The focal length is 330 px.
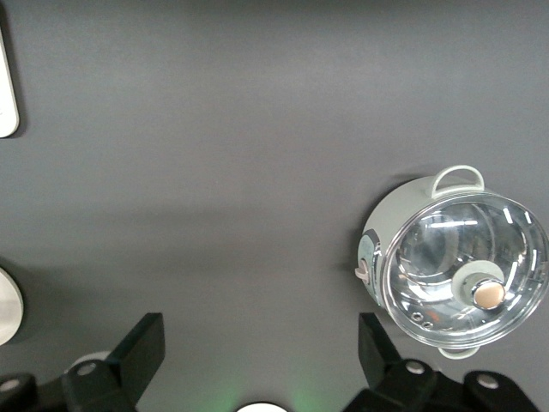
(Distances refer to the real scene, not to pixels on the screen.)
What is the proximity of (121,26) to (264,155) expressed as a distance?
0.30m

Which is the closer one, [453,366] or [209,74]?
[209,74]

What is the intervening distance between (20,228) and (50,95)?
0.809 ft

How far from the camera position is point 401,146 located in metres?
0.56

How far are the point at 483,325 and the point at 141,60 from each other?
661 millimetres

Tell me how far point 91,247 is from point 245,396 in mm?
429

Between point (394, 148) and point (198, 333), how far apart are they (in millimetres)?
501

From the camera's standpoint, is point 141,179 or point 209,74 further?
point 141,179

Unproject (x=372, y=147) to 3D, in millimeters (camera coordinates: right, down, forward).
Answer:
(161, -101, 556)

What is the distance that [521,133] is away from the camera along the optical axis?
55.0 cm

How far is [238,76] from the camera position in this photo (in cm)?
52.7

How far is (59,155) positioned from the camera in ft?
1.83

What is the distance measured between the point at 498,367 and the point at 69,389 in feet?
2.69

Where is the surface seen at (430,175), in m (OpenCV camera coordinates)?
(0.264, -0.055, 0.569)

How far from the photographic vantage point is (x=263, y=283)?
0.62 m

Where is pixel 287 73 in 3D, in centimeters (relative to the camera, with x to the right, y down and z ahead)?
(1.8, -21.3, 52.6)

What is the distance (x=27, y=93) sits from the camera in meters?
0.53

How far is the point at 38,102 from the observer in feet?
1.76

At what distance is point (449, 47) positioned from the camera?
0.52 meters

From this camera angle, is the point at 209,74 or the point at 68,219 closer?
the point at 209,74

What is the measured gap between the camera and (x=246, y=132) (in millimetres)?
550

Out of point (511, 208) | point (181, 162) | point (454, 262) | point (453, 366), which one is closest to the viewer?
point (511, 208)

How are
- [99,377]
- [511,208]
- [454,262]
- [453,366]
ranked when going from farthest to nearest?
[453,366]
[454,262]
[511,208]
[99,377]
